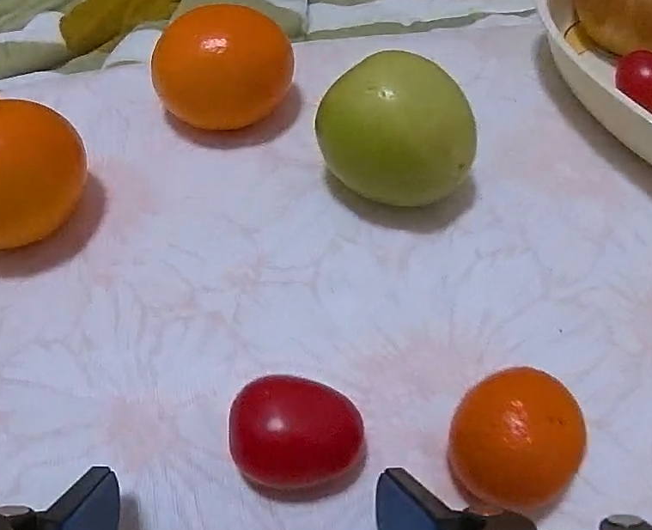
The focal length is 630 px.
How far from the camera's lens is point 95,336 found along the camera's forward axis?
0.193 meters

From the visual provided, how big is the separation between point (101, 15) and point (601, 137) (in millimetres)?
559

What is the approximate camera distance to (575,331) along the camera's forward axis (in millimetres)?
202

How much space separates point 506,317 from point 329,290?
5.9 cm

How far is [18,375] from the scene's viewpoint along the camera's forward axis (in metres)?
0.182

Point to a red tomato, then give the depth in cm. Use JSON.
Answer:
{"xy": [295, 432], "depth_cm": 15.3}

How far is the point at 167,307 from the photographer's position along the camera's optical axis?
0.659ft

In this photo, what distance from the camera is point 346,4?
2.359 feet

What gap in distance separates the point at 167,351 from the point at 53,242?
6.6 centimetres

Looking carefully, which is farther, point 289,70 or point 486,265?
point 289,70

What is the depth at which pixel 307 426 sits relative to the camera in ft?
0.505

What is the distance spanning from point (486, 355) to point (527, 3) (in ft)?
2.158

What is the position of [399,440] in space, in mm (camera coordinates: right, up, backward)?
(21, -49, -176)

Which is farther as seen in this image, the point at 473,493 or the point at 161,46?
the point at 161,46

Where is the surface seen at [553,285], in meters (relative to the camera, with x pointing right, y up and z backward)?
(0.079, -0.006, -0.215)

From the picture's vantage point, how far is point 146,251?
0.215 metres

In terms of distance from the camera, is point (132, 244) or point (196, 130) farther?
point (196, 130)

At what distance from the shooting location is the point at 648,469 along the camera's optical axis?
0.172m
